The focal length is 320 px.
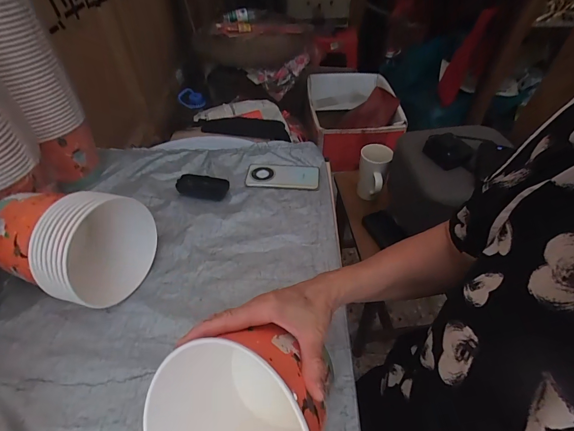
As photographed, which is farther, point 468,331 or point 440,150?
point 440,150

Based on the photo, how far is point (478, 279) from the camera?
0.285 m

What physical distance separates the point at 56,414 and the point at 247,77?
1.262 m

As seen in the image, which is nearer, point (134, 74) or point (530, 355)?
point (530, 355)

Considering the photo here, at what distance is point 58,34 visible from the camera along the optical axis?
77.7cm

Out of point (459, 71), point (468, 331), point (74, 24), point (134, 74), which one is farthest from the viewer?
point (459, 71)

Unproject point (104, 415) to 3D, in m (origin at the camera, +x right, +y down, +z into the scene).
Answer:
(-0.225, 0.246, 0.395)

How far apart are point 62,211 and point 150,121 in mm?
862

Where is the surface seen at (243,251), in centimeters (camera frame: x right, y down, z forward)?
(-7.9, 6.5, 57.4)

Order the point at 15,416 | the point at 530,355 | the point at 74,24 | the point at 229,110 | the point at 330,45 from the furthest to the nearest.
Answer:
the point at 330,45, the point at 229,110, the point at 74,24, the point at 15,416, the point at 530,355

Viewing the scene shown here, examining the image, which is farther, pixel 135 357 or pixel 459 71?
pixel 459 71

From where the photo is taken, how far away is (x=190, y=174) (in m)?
0.714

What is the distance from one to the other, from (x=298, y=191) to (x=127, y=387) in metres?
0.455

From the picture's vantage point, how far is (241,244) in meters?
0.584

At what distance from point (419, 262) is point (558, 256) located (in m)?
0.186

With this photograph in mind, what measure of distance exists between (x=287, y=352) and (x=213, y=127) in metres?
0.960

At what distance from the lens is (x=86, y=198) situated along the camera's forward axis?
44.5 cm

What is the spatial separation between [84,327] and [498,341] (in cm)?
51.7

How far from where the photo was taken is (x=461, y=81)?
1696 mm

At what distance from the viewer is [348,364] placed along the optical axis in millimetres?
441

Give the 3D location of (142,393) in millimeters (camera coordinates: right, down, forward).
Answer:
(-186, 229, 414)

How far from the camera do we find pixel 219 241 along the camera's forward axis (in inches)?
23.26

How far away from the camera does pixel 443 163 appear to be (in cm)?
70.5
